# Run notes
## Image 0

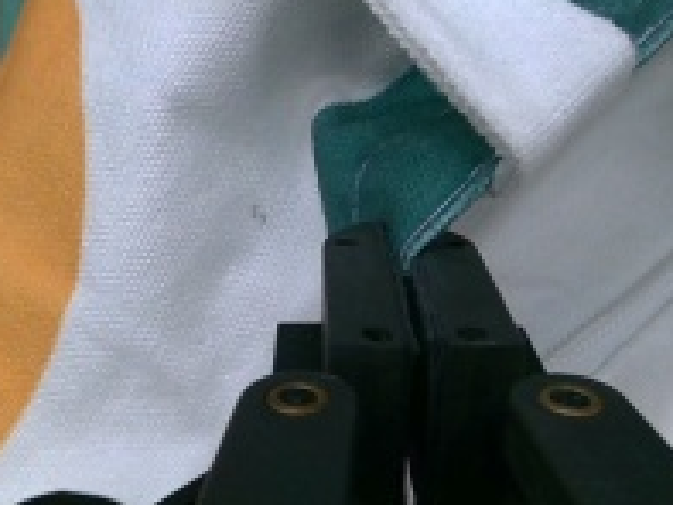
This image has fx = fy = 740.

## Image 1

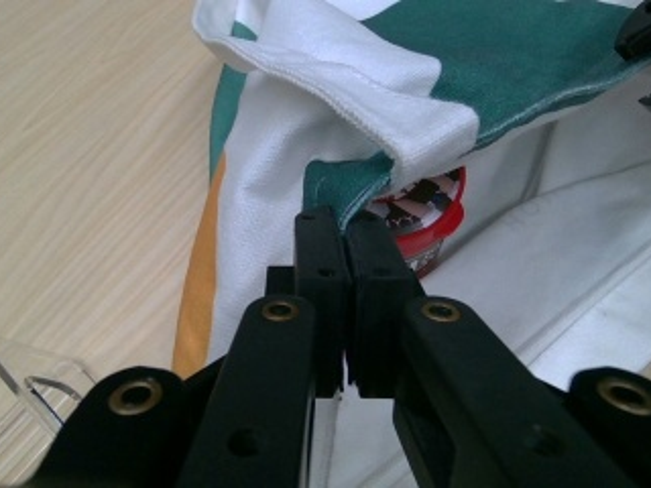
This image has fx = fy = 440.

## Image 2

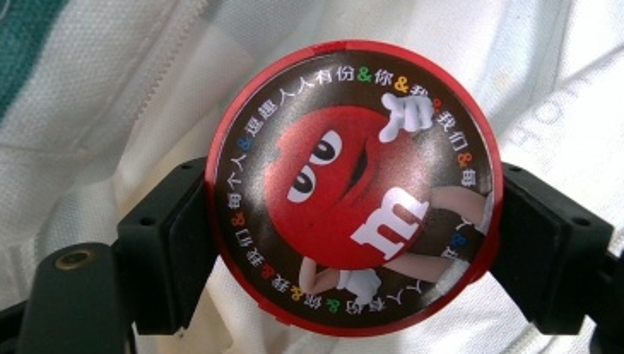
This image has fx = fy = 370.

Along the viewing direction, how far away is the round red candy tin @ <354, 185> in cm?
7.1
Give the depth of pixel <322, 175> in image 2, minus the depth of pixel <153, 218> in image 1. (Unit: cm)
-18.7
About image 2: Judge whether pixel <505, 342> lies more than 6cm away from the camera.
Yes
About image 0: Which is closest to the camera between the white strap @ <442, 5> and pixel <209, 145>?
white strap @ <442, 5>
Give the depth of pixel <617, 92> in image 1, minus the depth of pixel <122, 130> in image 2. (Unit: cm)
15.1
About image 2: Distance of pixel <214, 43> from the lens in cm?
10.4
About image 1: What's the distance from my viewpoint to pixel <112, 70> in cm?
31.3
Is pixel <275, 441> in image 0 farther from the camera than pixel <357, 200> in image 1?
No
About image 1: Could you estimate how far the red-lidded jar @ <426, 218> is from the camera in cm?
16.4
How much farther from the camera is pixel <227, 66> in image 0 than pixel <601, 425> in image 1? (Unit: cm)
6.9
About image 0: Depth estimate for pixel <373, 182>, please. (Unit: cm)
12.5
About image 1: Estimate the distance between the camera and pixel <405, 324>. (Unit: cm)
7.4
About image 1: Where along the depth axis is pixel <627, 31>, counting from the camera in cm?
13.1
